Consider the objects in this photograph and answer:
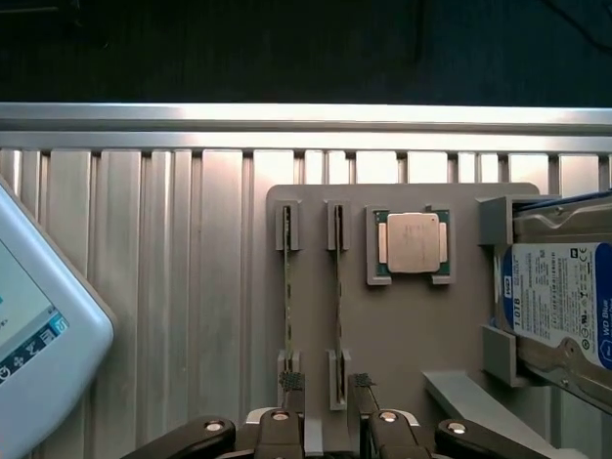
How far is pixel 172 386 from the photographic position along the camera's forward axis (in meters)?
0.293

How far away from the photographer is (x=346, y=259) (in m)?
0.288

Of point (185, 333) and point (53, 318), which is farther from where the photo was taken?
point (185, 333)

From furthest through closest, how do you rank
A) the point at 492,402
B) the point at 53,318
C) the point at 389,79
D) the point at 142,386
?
the point at 389,79 → the point at 142,386 → the point at 53,318 → the point at 492,402

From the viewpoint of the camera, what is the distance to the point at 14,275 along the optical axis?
0.259 m

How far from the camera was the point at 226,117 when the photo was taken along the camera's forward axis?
30.3 cm

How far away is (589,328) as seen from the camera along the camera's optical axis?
0.612ft

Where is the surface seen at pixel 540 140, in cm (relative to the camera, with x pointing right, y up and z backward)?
(18.5, 7.1, -30.2)

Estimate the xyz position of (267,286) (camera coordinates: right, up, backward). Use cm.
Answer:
(-2.9, -4.4, -29.3)

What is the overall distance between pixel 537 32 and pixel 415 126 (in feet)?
3.928

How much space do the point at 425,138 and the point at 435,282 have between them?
114 millimetres

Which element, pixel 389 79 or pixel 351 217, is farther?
pixel 389 79

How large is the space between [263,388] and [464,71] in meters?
1.173

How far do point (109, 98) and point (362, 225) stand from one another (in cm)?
111.7

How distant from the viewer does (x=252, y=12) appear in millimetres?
1165

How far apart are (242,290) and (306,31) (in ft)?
3.538

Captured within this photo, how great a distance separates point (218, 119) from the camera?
0.994 feet

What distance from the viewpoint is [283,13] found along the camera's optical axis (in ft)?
3.824

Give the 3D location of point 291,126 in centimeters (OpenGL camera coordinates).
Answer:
(-1.1, 8.2, -30.6)

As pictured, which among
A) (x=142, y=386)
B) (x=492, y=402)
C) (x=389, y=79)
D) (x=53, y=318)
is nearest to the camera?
(x=492, y=402)

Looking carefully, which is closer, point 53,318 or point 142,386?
point 53,318

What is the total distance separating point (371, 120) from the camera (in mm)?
303

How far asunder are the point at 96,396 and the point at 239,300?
13.4 cm
